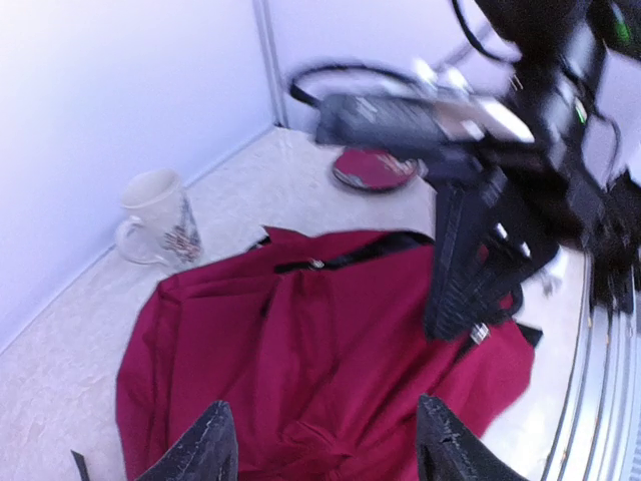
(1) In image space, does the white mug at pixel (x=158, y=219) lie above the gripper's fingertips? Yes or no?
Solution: Yes.
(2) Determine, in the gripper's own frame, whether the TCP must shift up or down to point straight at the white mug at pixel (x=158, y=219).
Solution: Down.
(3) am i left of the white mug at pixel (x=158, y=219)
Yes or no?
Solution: No.
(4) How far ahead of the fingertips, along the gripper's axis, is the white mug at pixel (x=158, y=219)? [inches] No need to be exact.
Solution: ~13 in.
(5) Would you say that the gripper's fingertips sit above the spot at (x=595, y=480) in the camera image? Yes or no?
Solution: Yes.
